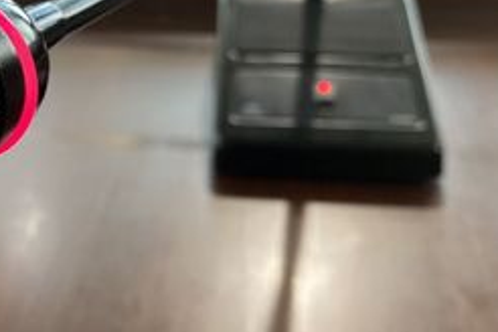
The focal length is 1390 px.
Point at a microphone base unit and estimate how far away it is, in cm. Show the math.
Location: (322, 79)
Edges: (219, 23), (440, 144)
Apparent size = √((440 - 219)² + (144 - 23)²) = 252 px
Real size ≈ 12.1 cm
Distance from the camera = focal length · real size / apparent size = 1390 · 12.1 / 252 = 66.7 cm
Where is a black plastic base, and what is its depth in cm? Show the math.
Location: (328, 162)
Edges: (215, 160), (442, 167)
Apparent size = √((442 - 215)² + (167 - 160)²) = 227 px
Real size ≈ 10.3 cm
Distance from the camera = focal length · real size / apparent size = 1390 · 10.3 / 227 = 63.1 cm
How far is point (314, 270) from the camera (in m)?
0.585
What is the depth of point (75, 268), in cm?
58.7
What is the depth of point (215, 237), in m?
0.605
